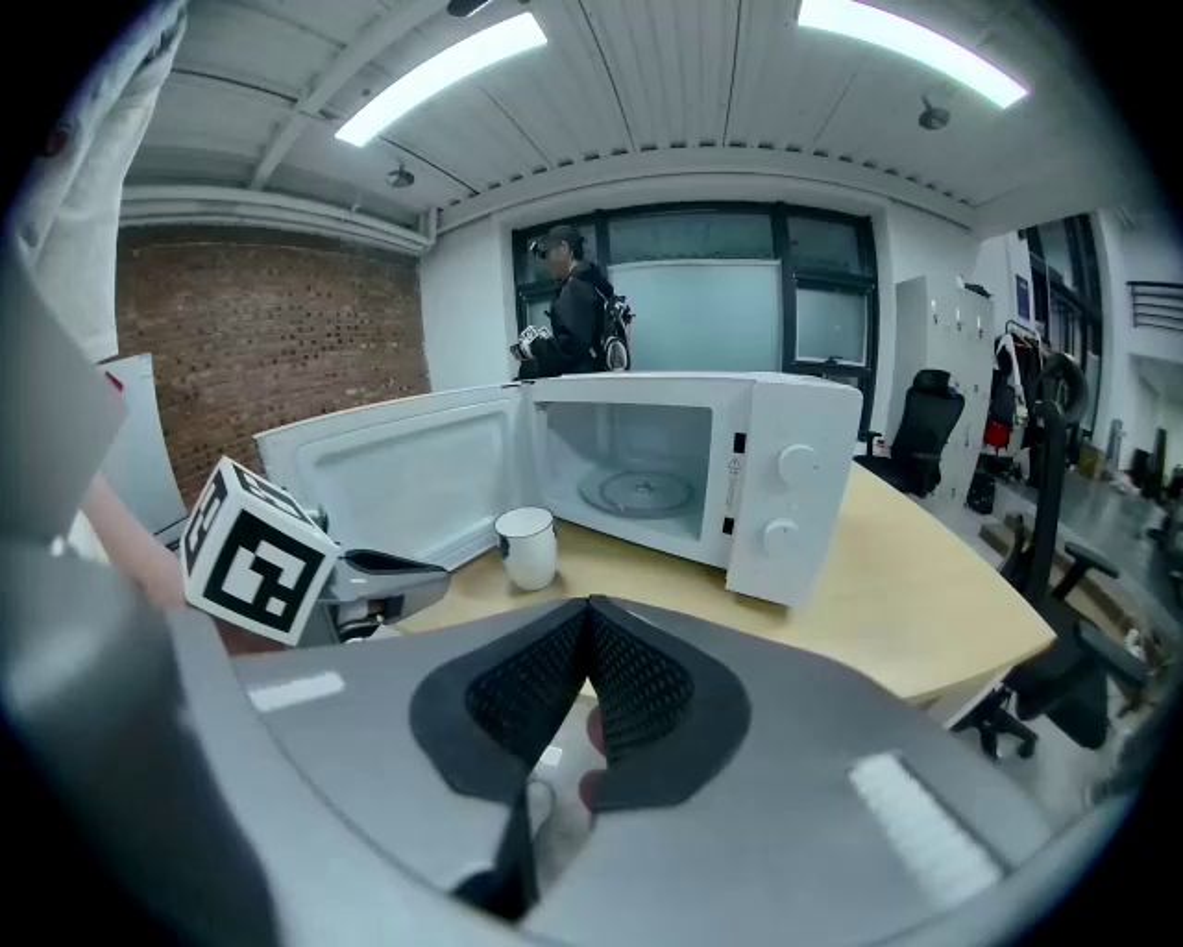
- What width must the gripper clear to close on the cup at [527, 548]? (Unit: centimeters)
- About 6.6 cm across.
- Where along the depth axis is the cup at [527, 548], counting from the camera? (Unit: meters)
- Around 0.315 m.
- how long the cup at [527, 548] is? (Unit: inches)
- Roughly 4.2 in at its longest.
